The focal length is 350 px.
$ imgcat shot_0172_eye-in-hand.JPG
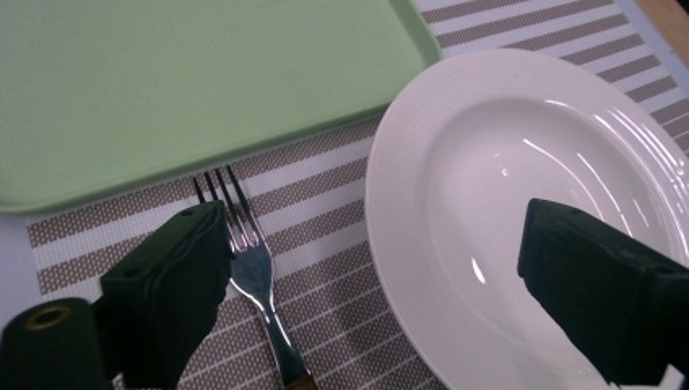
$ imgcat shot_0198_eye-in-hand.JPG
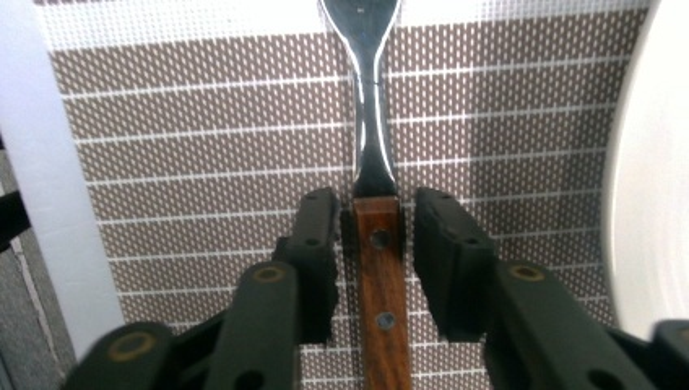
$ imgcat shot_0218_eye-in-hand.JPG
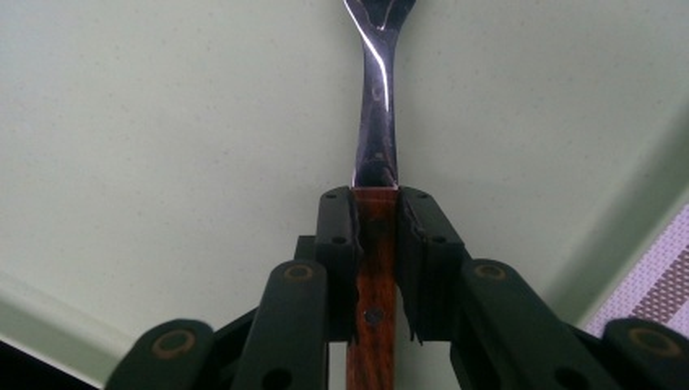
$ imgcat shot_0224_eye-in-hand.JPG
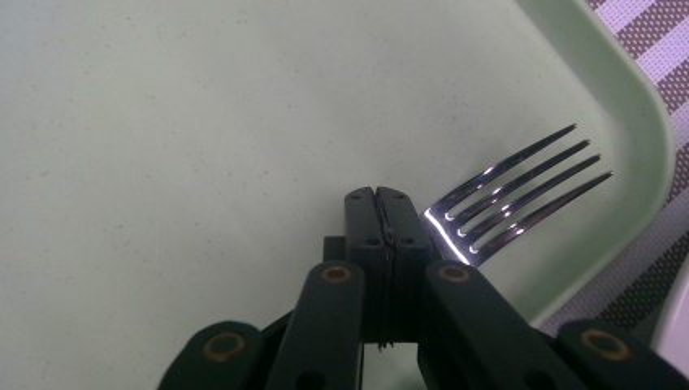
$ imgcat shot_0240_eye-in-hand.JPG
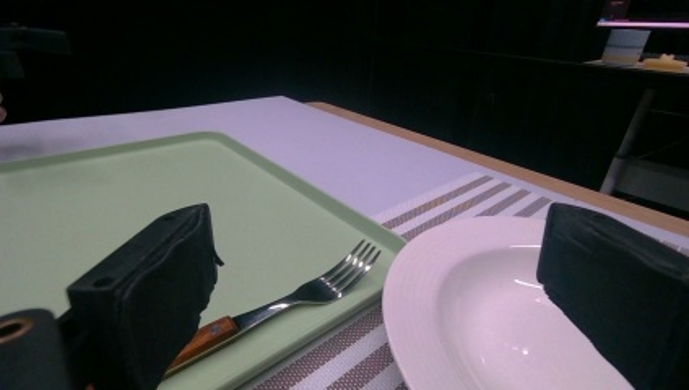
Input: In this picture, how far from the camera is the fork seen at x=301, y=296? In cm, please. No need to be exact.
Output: 22 cm
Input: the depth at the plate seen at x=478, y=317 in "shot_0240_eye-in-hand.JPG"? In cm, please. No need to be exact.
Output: 21 cm
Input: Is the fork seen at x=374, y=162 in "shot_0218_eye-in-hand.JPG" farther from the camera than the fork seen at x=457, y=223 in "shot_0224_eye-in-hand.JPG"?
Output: no
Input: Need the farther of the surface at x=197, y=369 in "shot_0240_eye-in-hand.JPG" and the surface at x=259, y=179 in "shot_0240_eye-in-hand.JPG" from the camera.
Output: the surface at x=259, y=179 in "shot_0240_eye-in-hand.JPG"
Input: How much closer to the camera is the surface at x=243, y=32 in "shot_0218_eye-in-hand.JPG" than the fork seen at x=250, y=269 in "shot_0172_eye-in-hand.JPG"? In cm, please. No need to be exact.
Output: 6 cm
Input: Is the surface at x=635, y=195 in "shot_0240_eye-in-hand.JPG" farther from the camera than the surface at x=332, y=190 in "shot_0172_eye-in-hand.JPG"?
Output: yes
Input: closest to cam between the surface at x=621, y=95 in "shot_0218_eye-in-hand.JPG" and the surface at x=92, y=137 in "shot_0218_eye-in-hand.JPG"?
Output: the surface at x=621, y=95 in "shot_0218_eye-in-hand.JPG"
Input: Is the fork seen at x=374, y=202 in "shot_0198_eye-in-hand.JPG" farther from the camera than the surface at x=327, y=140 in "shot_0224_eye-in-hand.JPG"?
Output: no
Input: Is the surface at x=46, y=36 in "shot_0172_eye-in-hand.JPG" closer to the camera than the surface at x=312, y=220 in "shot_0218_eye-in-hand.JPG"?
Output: no
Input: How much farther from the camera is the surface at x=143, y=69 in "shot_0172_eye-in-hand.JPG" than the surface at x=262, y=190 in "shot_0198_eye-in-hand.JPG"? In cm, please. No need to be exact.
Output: 9 cm
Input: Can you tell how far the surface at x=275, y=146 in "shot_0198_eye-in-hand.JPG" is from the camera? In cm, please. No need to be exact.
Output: 10 cm
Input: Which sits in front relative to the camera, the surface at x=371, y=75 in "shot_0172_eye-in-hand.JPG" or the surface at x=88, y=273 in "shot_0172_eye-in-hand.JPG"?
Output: the surface at x=88, y=273 in "shot_0172_eye-in-hand.JPG"
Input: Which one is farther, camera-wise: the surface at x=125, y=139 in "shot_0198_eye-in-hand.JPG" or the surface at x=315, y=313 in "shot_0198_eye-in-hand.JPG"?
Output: the surface at x=125, y=139 in "shot_0198_eye-in-hand.JPG"
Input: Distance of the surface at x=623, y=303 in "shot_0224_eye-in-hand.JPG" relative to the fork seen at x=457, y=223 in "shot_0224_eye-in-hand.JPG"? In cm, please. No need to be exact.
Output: 6 cm
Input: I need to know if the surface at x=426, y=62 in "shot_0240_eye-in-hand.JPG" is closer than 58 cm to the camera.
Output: no
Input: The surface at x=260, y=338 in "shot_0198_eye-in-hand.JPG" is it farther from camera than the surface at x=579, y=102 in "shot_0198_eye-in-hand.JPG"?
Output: no
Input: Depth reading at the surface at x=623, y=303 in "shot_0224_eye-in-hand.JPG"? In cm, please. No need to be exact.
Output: 12 cm
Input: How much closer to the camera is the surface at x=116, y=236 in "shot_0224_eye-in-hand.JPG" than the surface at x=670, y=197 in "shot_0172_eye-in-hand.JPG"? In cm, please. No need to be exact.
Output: 10 cm
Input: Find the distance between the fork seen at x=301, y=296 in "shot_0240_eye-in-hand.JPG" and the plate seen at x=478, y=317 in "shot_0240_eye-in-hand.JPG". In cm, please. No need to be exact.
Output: 11 cm
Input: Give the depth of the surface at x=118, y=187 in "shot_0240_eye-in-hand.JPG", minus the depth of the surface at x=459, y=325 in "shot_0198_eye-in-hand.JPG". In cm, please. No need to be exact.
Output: 28 cm
